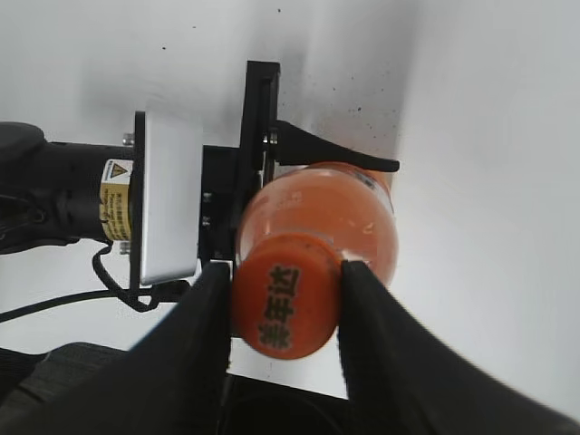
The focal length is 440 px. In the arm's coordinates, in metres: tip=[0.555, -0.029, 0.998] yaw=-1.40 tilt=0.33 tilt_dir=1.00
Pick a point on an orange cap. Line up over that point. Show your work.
Orange cap: pixel (286, 283)
Where the gripper would land: (287, 294)
Offset right in the picture ≈ 0.003 m
Offset up in the picture ≈ 0.009 m
Picture right, in the arm's axes = (cos(yaw), sin(yaw)) = (cos(-1.40), sin(-1.40)) = (0.170, -0.985)
Picture up, in the arm's axes = (-sin(yaw), cos(yaw)) = (0.985, 0.170)
Move = offset right × picture right + offset up × picture up = 0.003 × (0.170, -0.985) + 0.009 × (0.985, 0.170) = (0.009, -0.001) m
New position = tip + move = (0.555, -0.029) + (0.009, -0.001) = (0.564, -0.030) m
Length of the move = √(0.009² + (-0.001)²) = 0.009 m
Lined up already (within 0.02 m)? 0.009 < 0.02, so yes
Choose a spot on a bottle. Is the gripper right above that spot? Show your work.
Bottle: pixel (323, 215)
Where the gripper would land: (287, 294)
Offset right in the picture ≈ 0.006 m
Offset up in the picture ≈ 0.016 m
Picture right, in the arm's axes = (cos(yaw), sin(yaw)) = (cos(-1.40), sin(-1.40)) = (0.170, -0.985)
Picture up, in the arm's axes = (-sin(yaw), cos(yaw)) = (0.985, 0.170)
Move = offset right × picture right + offset up × picture up = 0.006 × (0.170, -0.985) + 0.016 × (0.985, 0.170) = (0.017, -0.003) m
New position = tip + move = (0.555, -0.029) + (0.017, -0.003) = (0.572, -0.032) m
Length of the move = √(0.017² + (-0.003)²) = 0.017 m
Lined up (within 0.02 m)? 0.017 < 0.02, so yes
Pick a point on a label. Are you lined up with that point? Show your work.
Label: pixel (113, 208)
Where the gripper would land: (287, 294)
Offset right in the picture ≈ -0.112 m
Offset up in the picture ≈ 0.000 m
Picture right, in the arm's axes = (cos(yaw), sin(yaw)) = (cos(-1.40), sin(-1.40)) = (0.170, -0.985)
Picture up, in the arm's axes = (-sin(yaw), cos(yaw)) = (0.985, 0.170)
Move = offset right × picture right + offset up × picture up = -0.112 × (0.170, -0.985) + 0.000 × (0.985, 0.170) = (-0.019, 0.110) m
New position = tip + move = (0.555, -0.029) + (-0.019, 0.110) = (0.536, 0.081) m
Length of the move = √((-0.019)² + 0.110²) = 0.112 m
Lined up (within 0.02 m)? 0.112 ≥ 0.02, so no
